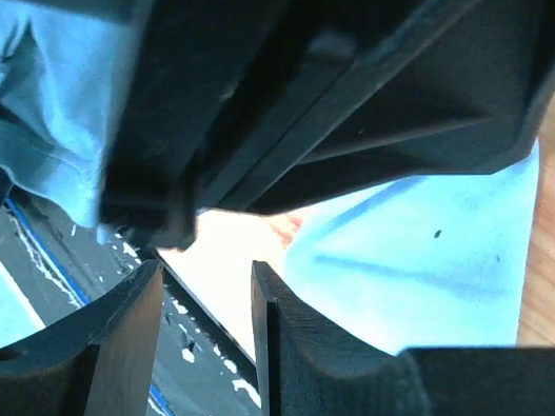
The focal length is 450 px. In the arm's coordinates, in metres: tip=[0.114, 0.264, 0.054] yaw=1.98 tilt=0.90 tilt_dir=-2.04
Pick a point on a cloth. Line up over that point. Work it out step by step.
Cloth: pixel (409, 252)
Going straight down, the gripper lands at: (276, 243)
Gap right in the picture ≈ 0.052 m
Gap up in the picture ≈ 0.007 m
Picture right, in the arm's axes = (cos(yaw), sin(yaw)) = (cos(1.98), sin(1.98)) = (-0.398, 0.917)
Picture up, in the arm's axes = (-sin(yaw), cos(yaw)) = (-0.917, -0.398)
Move = gap right × picture right + gap up × picture up = 0.052 × (-0.398, 0.917) + 0.007 × (-0.917, -0.398) = (-0.027, 0.045) m
Goal = tip + move = (0.114, 0.264) + (-0.027, 0.045) = (0.087, 0.309) m
Distance to move = √((-0.027)² + 0.045²) = 0.052 m
Lined up before moving (within 0.02 m)? 0.052 ≥ 0.02, so no
